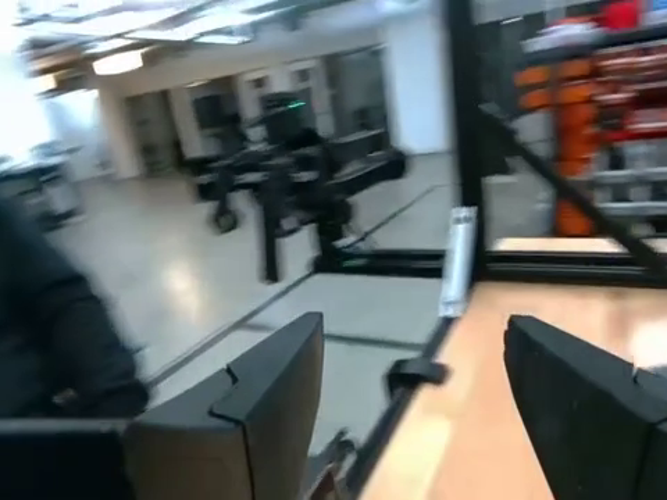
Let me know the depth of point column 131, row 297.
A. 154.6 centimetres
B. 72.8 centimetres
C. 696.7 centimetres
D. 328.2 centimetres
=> D
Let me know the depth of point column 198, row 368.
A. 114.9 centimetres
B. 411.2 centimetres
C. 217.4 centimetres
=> C
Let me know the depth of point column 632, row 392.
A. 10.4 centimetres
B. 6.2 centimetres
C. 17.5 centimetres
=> B
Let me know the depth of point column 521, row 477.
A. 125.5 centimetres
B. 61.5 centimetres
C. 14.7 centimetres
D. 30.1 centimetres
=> D
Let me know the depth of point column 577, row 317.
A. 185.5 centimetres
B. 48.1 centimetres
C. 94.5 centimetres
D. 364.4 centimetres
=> B
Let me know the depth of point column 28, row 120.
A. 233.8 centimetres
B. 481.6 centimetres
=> B
